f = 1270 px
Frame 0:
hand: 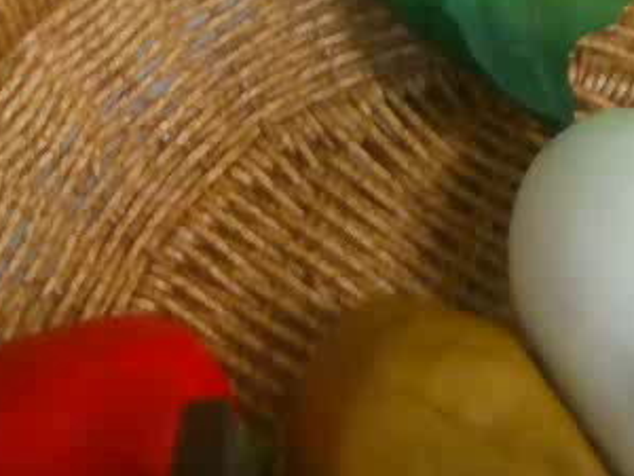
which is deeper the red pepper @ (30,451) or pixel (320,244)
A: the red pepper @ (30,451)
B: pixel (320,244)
B
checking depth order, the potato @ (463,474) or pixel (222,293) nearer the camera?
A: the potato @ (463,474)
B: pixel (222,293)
A
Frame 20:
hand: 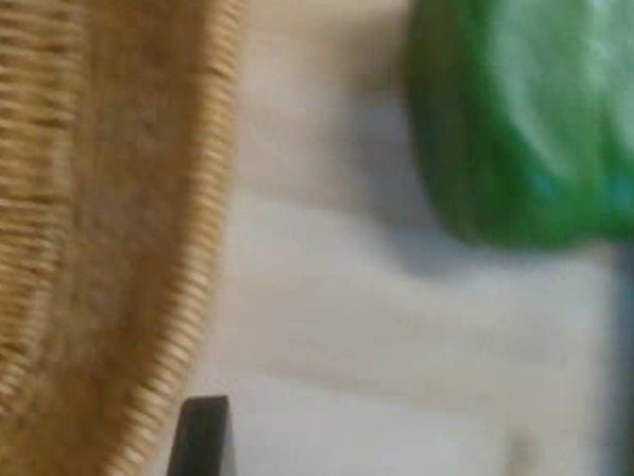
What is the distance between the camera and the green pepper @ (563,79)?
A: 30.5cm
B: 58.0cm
A
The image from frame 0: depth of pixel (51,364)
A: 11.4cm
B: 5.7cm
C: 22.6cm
C
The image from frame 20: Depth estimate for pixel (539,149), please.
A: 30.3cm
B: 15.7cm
A
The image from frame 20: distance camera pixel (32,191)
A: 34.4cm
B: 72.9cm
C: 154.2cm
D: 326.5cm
A
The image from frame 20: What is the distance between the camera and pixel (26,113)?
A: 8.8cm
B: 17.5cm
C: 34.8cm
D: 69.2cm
C
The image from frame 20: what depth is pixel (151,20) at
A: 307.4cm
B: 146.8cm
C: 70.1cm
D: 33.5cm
D
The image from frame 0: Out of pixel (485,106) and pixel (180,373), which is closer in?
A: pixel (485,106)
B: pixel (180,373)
B
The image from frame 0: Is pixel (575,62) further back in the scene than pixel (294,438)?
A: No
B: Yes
B
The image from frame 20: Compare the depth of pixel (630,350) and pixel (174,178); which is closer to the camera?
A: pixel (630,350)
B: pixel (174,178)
B
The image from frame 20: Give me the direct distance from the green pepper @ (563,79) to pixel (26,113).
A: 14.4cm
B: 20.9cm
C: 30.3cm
A
